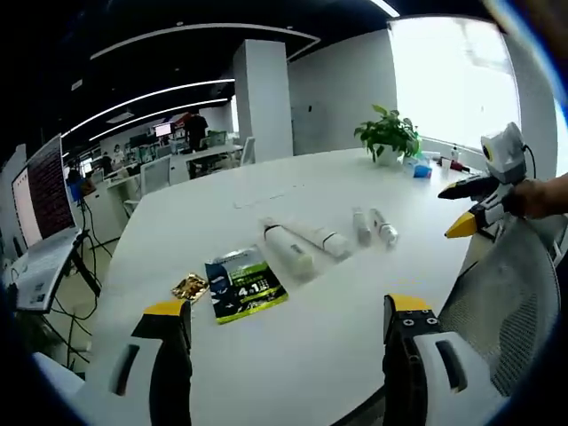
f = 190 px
Input: Is the surface at column 286, row 200 more than 50 inches from where the picture was taken? Format: JSON
Output: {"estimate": false}
Input: Estimate the real-world distance between the surface at column 161, row 115 and the surface at column 184, row 233. In inches, please. Format: JSON
Output: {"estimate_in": 250.9}
Input: Farther one, the surface at column 231, row 204 or the surface at column 161, row 115? Format: JSON
Output: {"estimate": "surface at column 161, row 115"}
Input: Find the difference in distance from the camera, the surface at column 342, row 73 versus the surface at column 280, row 247. In inches, please. Format: JSON
Output: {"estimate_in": 82.8}
Input: Find the distance between the surface at column 280, row 247 and the surface at column 342, row 73. In inches, please. Format: JSON
Output: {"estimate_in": 131.6}
